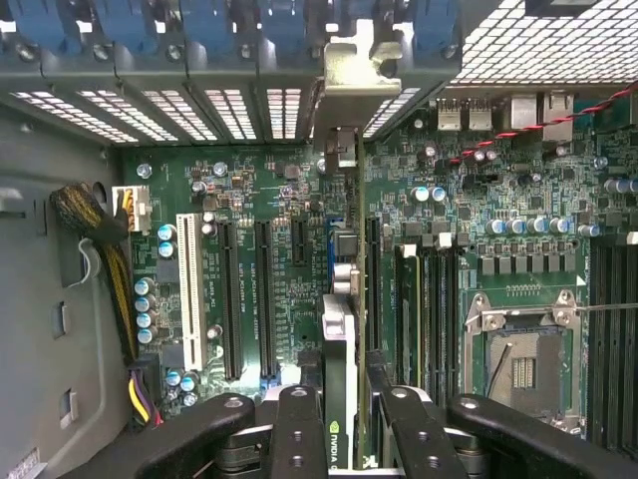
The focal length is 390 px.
1. How far is the empty socket at pixel (518, 370) from me, looking through this camera (centimetres)?
24.1cm
2. Find the depth of the motherboard at pixel (259, 199). (in centimetres)
22.5cm
3. Which object, the spot at (454, 151) or the spot at (98, 370), has more distance to the camera?
The spot at (454, 151)
4. How far is the empty socket at pixel (518, 370) to the motherboard at pixel (259, 199) (centimetres)?
19.0cm
